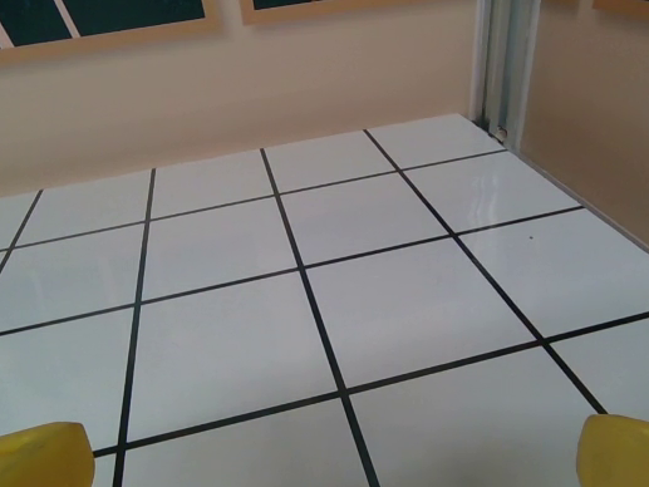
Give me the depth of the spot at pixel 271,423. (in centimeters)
About 21.3 centimeters.
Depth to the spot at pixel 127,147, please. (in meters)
Its depth is about 0.469 meters.
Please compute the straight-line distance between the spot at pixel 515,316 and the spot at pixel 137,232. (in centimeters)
Straight line: 26.2 centimeters.
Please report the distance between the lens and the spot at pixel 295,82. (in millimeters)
I'd say 476 millimeters.
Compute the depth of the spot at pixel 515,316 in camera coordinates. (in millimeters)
It's about 254 millimeters away.
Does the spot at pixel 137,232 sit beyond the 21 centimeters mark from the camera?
yep
